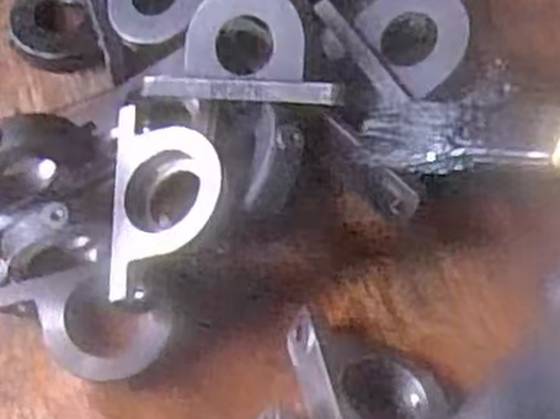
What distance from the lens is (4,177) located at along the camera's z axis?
0.66 meters

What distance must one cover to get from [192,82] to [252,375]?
218mm

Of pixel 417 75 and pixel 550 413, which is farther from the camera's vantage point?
pixel 417 75

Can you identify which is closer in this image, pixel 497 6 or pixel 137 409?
pixel 137 409

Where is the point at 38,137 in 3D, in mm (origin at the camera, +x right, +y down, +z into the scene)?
(-176, -53, 652)

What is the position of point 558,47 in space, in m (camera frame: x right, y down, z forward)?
(0.239, -0.140, 0.798)

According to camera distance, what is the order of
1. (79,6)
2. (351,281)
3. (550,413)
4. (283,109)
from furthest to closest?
1. (79,6)
2. (351,281)
3. (283,109)
4. (550,413)

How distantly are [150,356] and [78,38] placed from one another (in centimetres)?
28.7

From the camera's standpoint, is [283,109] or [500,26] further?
[500,26]

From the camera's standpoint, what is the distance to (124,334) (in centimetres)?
66.0

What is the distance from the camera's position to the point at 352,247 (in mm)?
707

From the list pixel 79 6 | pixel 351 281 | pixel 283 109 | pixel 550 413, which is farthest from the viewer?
pixel 79 6

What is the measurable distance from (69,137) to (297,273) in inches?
7.92

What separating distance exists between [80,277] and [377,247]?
0.750ft

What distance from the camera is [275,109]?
0.62 m

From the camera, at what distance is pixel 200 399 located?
2.156 ft

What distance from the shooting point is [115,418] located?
0.65m

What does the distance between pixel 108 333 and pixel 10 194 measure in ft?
0.42

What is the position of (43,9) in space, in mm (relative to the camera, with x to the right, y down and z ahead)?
(-201, -171, 763)

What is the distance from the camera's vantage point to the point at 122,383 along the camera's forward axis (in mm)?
660

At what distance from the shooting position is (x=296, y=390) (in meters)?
0.64

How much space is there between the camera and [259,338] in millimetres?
671
